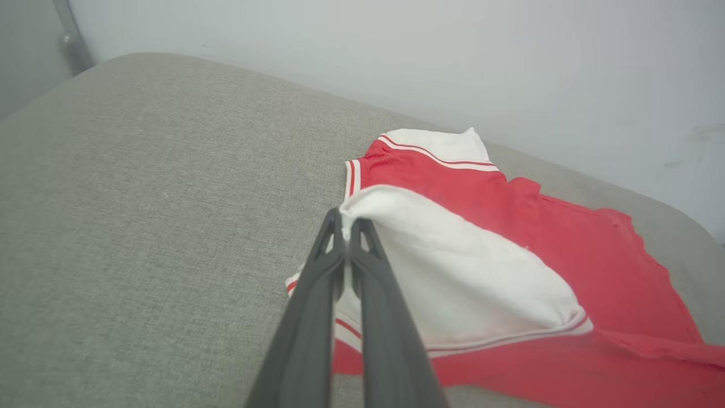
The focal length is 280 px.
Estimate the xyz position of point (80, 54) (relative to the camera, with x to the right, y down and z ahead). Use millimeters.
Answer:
(-628, -314, 593)

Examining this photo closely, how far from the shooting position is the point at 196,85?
1.149 ft

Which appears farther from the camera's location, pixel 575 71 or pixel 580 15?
pixel 575 71

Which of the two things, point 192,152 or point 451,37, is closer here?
point 192,152

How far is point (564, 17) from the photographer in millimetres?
469

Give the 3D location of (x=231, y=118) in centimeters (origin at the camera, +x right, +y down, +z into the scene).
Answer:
(-14.7, -8.7, 31.8)

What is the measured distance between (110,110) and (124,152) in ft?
0.254

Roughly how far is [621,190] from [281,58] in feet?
2.238

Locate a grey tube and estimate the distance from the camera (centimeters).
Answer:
(68,34), 55.5 centimeters

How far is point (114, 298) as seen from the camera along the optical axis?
17.3 cm

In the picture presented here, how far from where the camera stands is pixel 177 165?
25.3 centimetres

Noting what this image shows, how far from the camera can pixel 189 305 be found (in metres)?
0.182

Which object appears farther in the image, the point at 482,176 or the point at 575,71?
the point at 575,71

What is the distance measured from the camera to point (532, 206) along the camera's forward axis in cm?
31.4

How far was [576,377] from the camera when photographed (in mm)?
217

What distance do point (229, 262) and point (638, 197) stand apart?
64.5 cm

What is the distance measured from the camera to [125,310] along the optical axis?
0.171 m

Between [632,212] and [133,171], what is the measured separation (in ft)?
2.134
